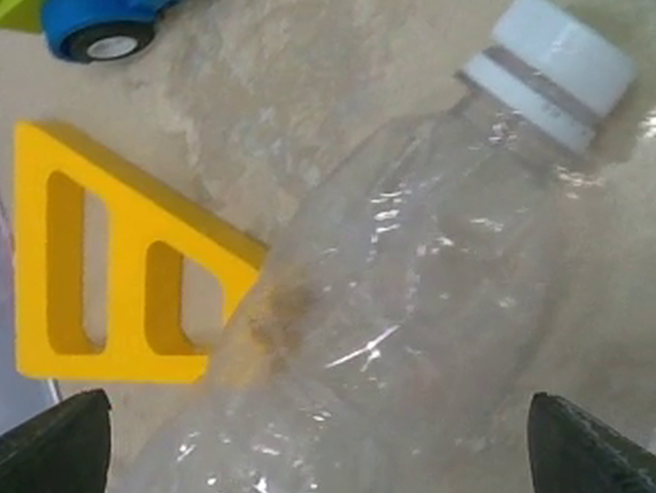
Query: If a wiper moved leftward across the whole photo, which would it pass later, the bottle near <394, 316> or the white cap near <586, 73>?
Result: the bottle
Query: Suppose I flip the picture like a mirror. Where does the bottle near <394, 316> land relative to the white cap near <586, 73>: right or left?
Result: right
